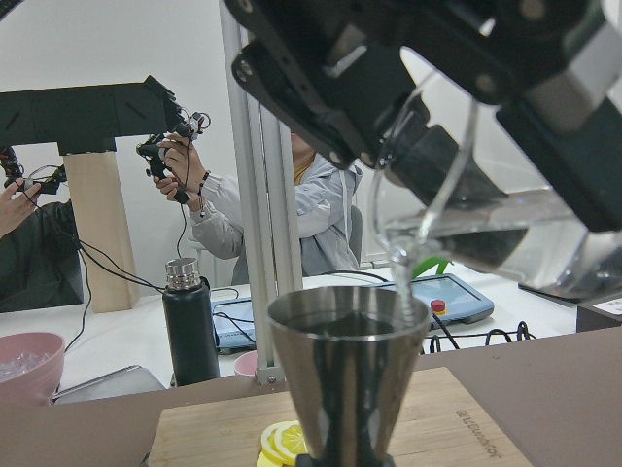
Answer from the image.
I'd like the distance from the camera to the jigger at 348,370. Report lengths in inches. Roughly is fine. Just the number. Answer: 5
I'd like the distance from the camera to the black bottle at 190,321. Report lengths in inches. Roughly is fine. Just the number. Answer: 27
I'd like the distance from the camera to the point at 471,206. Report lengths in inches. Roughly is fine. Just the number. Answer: 6
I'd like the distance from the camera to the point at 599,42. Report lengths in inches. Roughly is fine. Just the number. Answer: 4
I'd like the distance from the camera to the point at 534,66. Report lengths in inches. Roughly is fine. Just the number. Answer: 4
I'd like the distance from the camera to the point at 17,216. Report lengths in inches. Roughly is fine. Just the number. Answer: 48
